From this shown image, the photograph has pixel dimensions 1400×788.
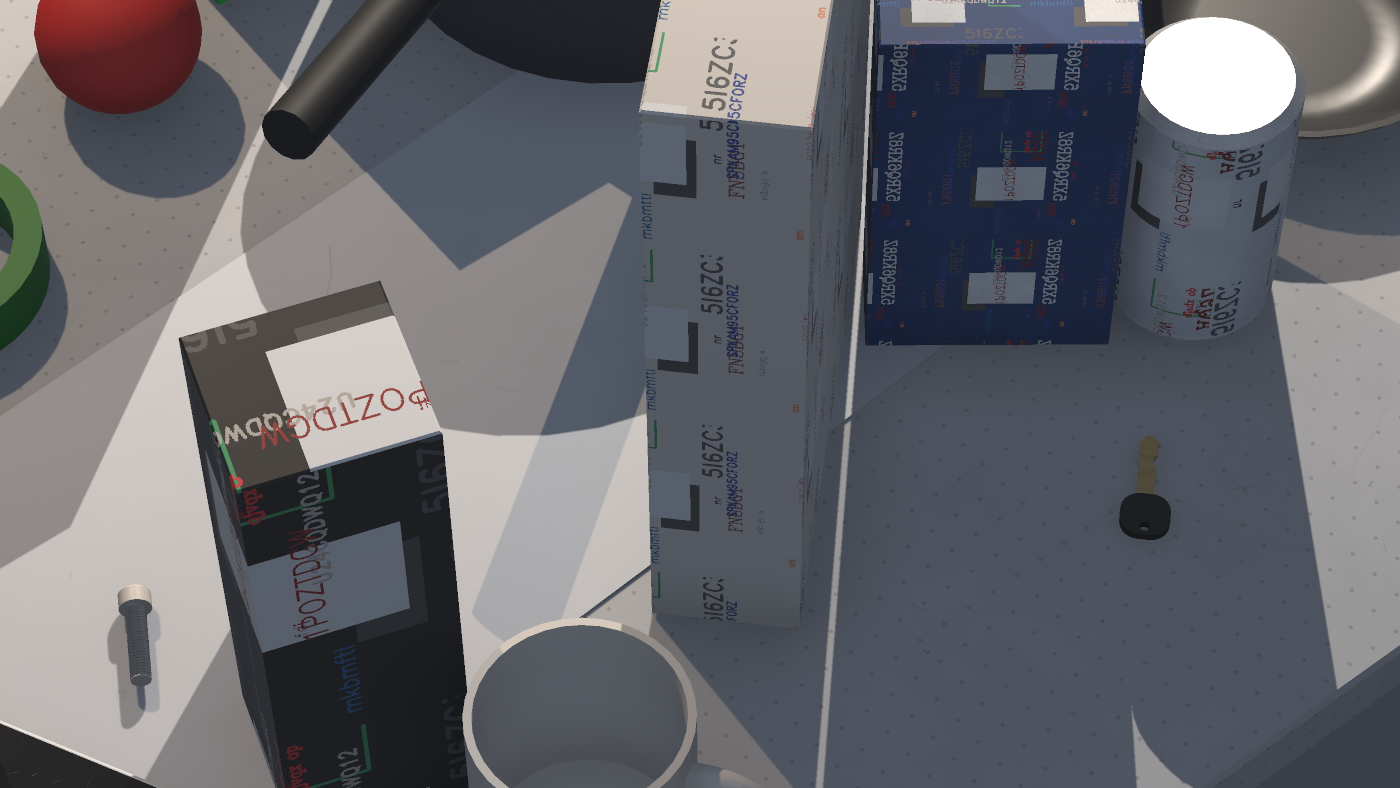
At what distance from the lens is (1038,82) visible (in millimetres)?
1424

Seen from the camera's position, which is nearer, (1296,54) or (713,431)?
(713,431)

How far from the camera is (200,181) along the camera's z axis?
1602mm

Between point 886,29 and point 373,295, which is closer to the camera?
point 373,295

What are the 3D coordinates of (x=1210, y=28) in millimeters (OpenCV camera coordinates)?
(191, -137, 1485)

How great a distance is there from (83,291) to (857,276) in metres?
0.31

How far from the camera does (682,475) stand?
1.40 m

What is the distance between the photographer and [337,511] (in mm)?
1270

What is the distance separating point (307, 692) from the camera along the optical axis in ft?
4.41

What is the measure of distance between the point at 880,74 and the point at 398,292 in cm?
24.5

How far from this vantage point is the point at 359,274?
1571 mm

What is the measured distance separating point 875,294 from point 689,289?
0.22 meters

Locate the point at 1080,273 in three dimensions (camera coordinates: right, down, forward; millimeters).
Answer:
(145, -46, 1512)

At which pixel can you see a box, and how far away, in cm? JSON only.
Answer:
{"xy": [998, 169], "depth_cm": 146.3}

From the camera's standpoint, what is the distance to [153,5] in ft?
5.19

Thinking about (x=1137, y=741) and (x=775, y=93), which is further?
(x=1137, y=741)

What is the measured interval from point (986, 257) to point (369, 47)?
0.808ft

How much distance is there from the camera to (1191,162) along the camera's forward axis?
1.46 meters
